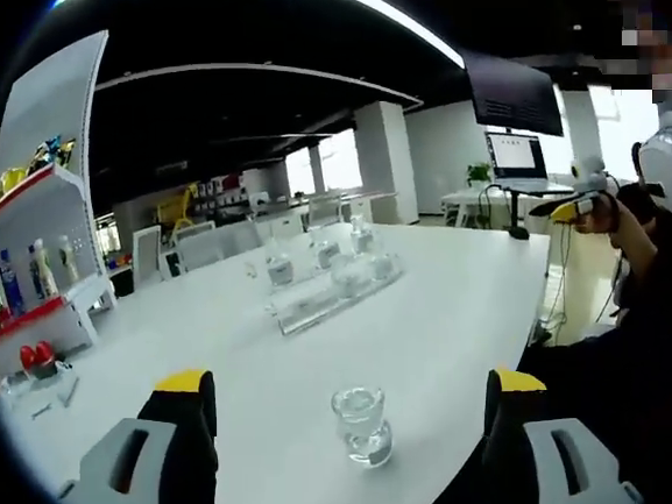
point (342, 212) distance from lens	341 cm.
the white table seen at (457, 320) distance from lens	36 cm.
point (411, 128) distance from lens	505 cm.
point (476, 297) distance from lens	42 cm.
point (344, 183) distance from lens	579 cm.
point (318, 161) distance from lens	599 cm.
